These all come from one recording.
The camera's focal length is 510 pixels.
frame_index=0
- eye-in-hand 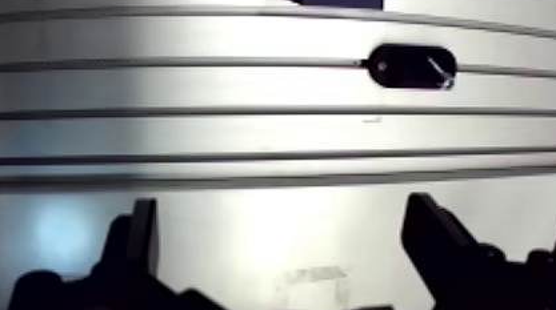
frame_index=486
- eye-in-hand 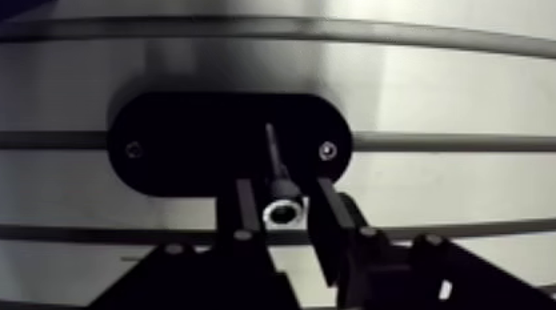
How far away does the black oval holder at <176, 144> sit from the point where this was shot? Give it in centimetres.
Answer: 20.8
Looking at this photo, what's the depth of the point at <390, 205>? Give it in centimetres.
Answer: 24.7
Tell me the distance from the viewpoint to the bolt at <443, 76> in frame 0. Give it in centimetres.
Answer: 50.2
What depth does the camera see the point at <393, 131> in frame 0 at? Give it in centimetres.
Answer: 55.6
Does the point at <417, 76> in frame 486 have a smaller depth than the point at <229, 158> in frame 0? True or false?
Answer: true
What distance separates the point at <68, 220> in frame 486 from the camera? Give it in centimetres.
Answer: 22.7
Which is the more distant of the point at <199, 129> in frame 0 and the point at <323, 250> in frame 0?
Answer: point at <323, 250> in frame 0
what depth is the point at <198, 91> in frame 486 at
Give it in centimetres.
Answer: 21.1
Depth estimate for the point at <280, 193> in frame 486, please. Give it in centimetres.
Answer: 18.0
